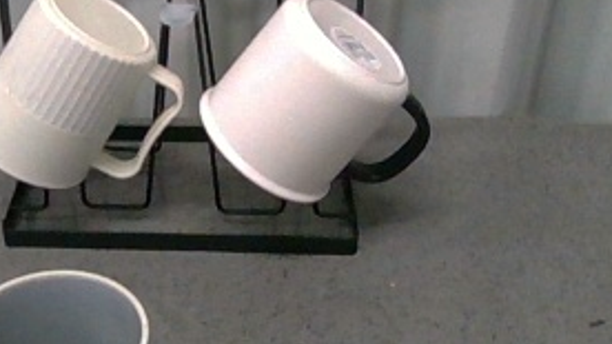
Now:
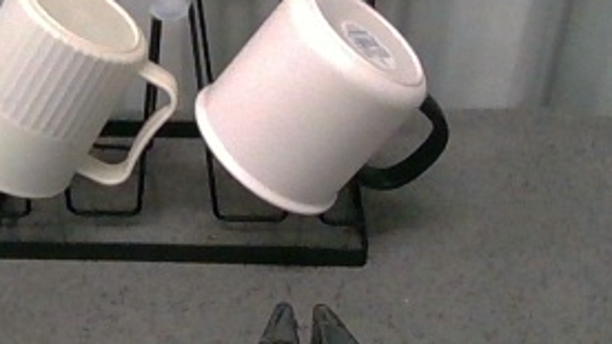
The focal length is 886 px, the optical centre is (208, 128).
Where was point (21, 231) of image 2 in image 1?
[39, 223]
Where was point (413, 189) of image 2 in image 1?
[401, 187]
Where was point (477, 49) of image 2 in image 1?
[463, 61]
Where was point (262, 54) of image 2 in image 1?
[260, 56]
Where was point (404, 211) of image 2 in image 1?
[393, 207]
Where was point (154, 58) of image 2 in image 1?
[162, 62]
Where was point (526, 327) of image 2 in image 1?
[503, 308]
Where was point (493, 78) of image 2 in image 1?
[478, 88]
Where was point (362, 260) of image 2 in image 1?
[353, 249]
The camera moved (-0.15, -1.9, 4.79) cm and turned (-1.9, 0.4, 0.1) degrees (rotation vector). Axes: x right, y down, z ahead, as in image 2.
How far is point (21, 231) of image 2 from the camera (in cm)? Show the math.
Same point in image 1: (39, 223)
Lens distortion: small
Without the rotation = (39, 223) rotated by (1.9, -0.4, -0.1) degrees = (33, 194)
Parallax in y = 194 − 231 = -37 px
Pixels from centre = 194 − 128 = 66 px
Depth = (focal length × move down − pixels from centre × move ahead) ÷ parallax = (886 × (-1.9) − 66 × 4.79) ÷ (-37) = (-1683.4 − 316.14) ÷ (-37) = -1999.54 ÷ (-37) = 54.0 cm
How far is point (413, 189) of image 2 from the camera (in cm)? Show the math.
Same point in image 1: (401, 187)
Lens distortion: small
Without the rotation = (401, 187) rotated by (1.9, -0.4, -0.1) degrees = (394, 157)
Parallax in y = 157 − 189 = -32 px
Pixels from centre = 157 − 128 = 29 px
Depth = (focal length × move down − pixels from centre × move ahead) ÷ parallax = (886 × (-1.9) − 29 × 4.79) ÷ (-32) = (-1683.4 − 138.91) ÷ (-32) = -1822.31 ÷ (-32) = 56.9 cm
